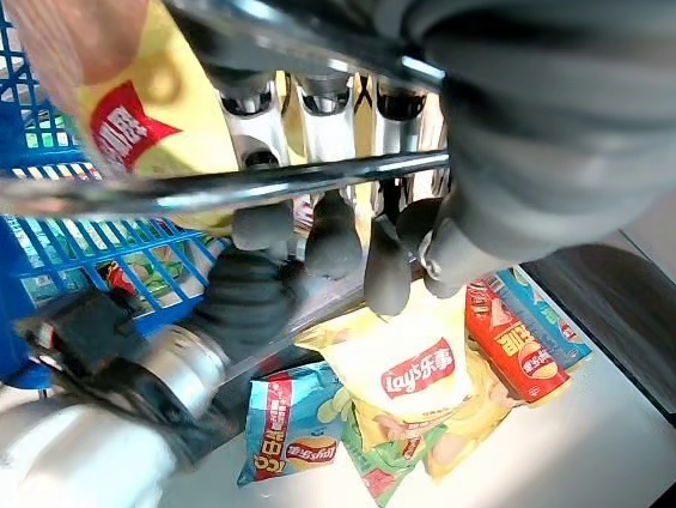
**Between the spot at pixel (225,330) and the spot at pixel (165,183), which is further from where the shot was taken? Use a full sentence.**
Between the spot at pixel (165,183) and the spot at pixel (225,330), the more distant from the lens is the spot at pixel (225,330).

**Where along the depth axis is the spot at pixel (493,210), counting from the camera? Use a full sentence.**
The image puts the spot at pixel (493,210) at a depth of 2.9 inches.

**Determine whether the spot at pixel (18,70) is located at a distance greater than 34 inches from the camera. True or false?**
False

**If I'm looking through this camera, how far away is the spot at pixel (223,346)? Use a full sentence.**
In camera coordinates, the spot at pixel (223,346) has a depth of 9.3 inches.

**Any idea how far the spot at pixel (73,189) is from the spot at pixel (493,210)? Use a full sentence.**
A string stretched from the spot at pixel (73,189) to the spot at pixel (493,210) would measure 3.3 inches.

**Guess how far the spot at pixel (294,185) is from the lens. Use a full sentence.**
In camera coordinates, the spot at pixel (294,185) has a depth of 3.9 inches.

**Can you tell how far the spot at pixel (73,189) is from the camera? Use a full sentence.**
As far as I can tell, the spot at pixel (73,189) is 3.0 inches from the camera.

